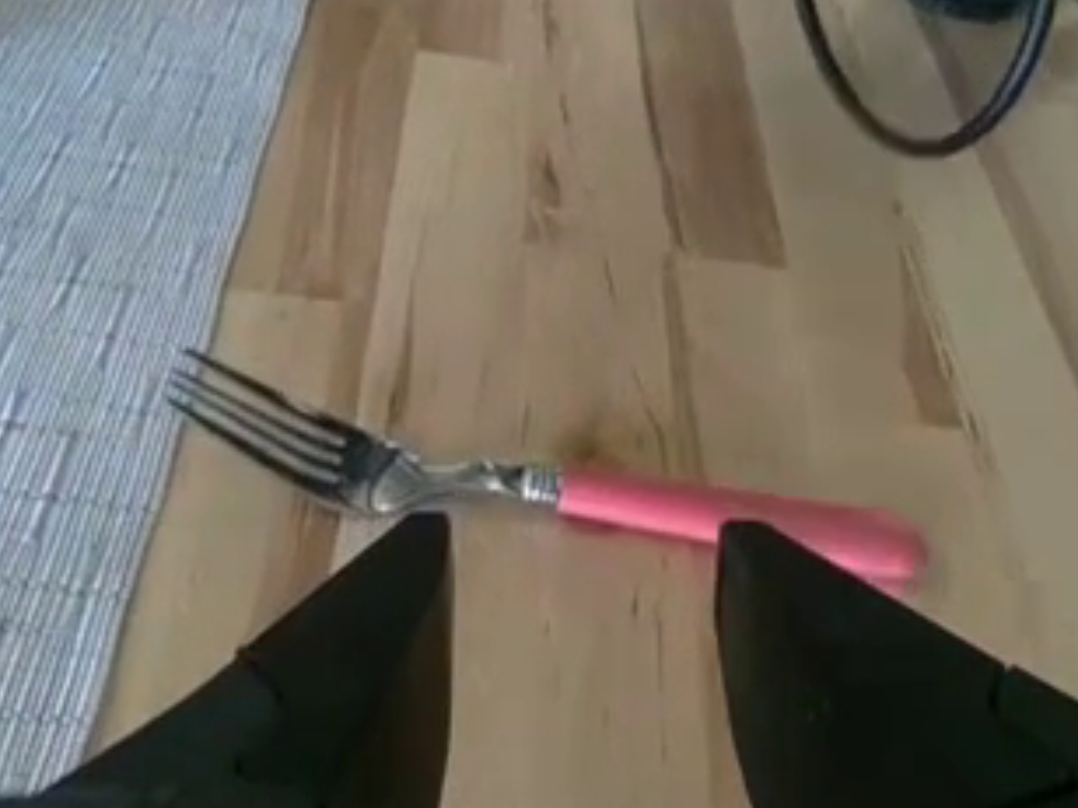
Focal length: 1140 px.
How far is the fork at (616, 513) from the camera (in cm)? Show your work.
Physical size ≈ 19.7 cm
Endpoints: (171, 409), (911, 582)
Apparent size = √((911 − 171)² + (582 − 409)²) = 760 px
Distance = focal length × physical size / apparent size = 1140 × 19.7 / 760 = 29.6 cm
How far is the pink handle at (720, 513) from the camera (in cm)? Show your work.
Physical size ≈ 9.4 cm
Endpoints: (563, 480), (922, 557)
Apparent size = √((922 − 563)² + (557 − 480)²) = 367 px
Distance = focal length × physical size / apparent size = 1140 × 9.4 / 367 = 29.2 cm
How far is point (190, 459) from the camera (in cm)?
28.8
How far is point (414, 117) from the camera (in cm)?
40.6
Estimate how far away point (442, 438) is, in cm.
30.5
